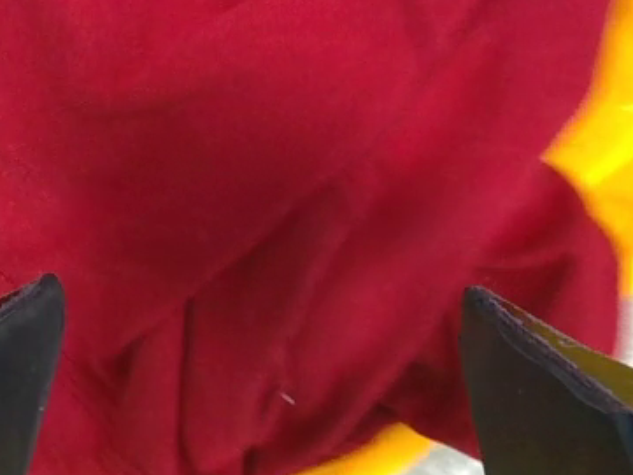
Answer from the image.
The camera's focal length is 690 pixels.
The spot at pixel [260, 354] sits 17 cm from the camera.
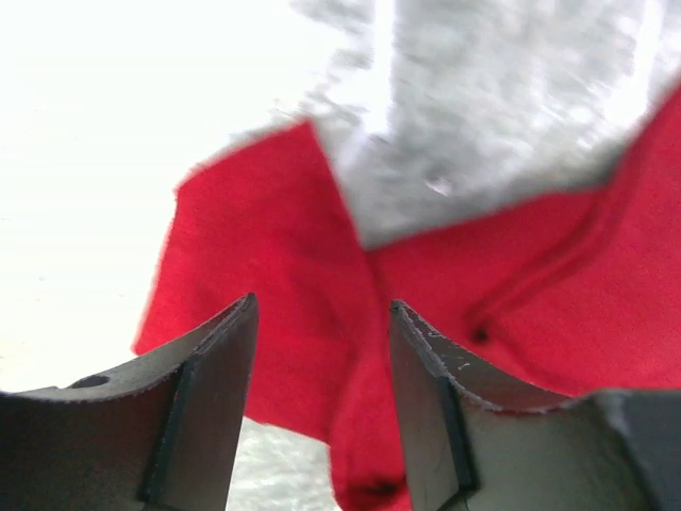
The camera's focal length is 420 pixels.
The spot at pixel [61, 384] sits 22 cm from the camera.
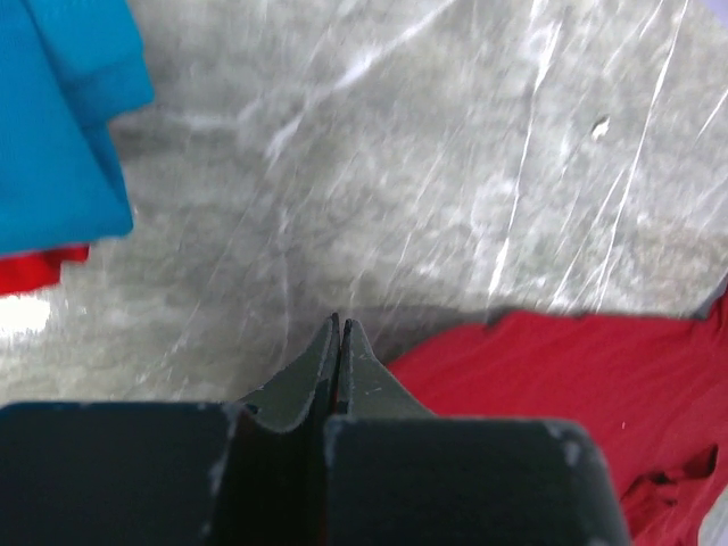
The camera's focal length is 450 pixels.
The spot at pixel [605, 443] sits 33 cm from the camera.
